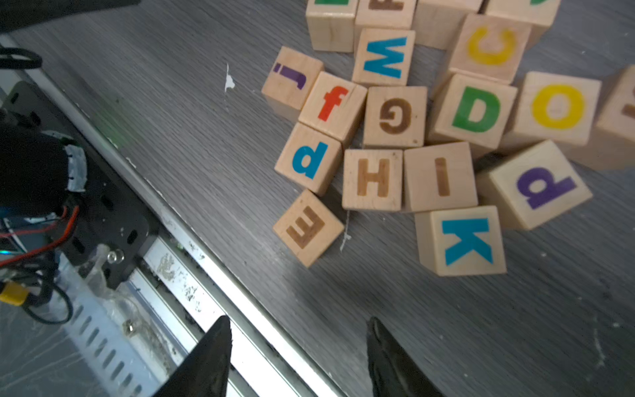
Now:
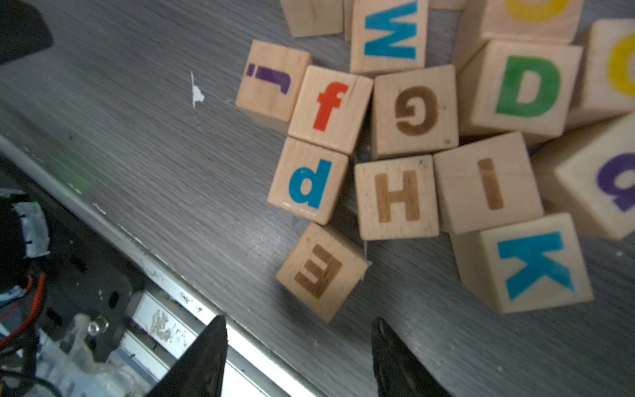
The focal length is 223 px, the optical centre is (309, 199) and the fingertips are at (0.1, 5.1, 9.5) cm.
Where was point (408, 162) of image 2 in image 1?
[384, 153]
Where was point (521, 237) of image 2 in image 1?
[459, 219]
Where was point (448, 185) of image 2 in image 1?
[411, 173]
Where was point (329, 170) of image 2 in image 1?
[325, 150]
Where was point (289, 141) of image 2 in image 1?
[298, 125]
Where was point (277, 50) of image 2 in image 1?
[299, 56]
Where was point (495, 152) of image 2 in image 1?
[448, 153]
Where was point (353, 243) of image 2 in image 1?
[336, 213]
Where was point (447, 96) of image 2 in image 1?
[419, 109]
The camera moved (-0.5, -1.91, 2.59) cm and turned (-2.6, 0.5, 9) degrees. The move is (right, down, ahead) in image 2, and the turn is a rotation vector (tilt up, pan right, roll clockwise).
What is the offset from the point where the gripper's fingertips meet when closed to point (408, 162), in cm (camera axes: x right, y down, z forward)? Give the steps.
Match in image 1: (384, 153)
Lens distortion: small
Without the rotation = (384, 153) rotated by (2.6, -0.5, -9) degrees = (374, 131)
Parallax in x = 374 - 408 = -34 px
Pixels from centre = 374 - 309 = 65 px
Depth = (focal length · move right - pixels from centre · move ahead) / parallax = (223 · (-0.5) - 65 · 2.59) / (-34) = (-111.5 - 168.35) / (-34) = -279.85 / (-34) = 8.2 cm
Right of the camera = (x - centre x) · depth / focal length = (408 - 309) · 8.2 / 223 = 3.6 cm
Down from the camera = (y - centre y) · depth / focal length = (162 - 199) · 8.2 / 223 = -1.4 cm
From the fingertips = (right, down, depth) - fingertips = (3.6, -1.4, 8.2) - (0.1, 5.1, 9.5) = (3.5, -6.5, -1.3) cm
Would closing now pinch that exact spot? no
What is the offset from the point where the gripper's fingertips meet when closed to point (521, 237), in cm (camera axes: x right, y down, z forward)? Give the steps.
Match in image 1: (459, 219)
Lens distortion: small
Without the rotation = (459, 219) rotated by (2.6, -0.5, -9) degrees = (457, 185)
Parallax in x = 457 - 521 = -64 px
Pixels from centre = 457 - 309 = 148 px
Depth = (focal length · move right - pixels from centre · move ahead) / parallax = (223 · (-0.5) - 148 · 2.59) / (-64) = (-111.5 - 383.32) / (-64) = -494.82 / (-64) = 7.7 cm
Right of the camera = (x - centre x) · depth / focal length = (521 - 309) · 7.7 / 223 = 7.3 cm
Down from the camera = (y - centre y) · depth / focal length = (237 - 199) · 7.7 / 223 = 1.3 cm
From the fingertips = (right, down, depth) - fingertips = (7.3, 1.3, 7.7) - (0.1, 5.1, 9.5) = (7.2, -3.8, -1.8) cm
Would closing now pinch that exact spot? no
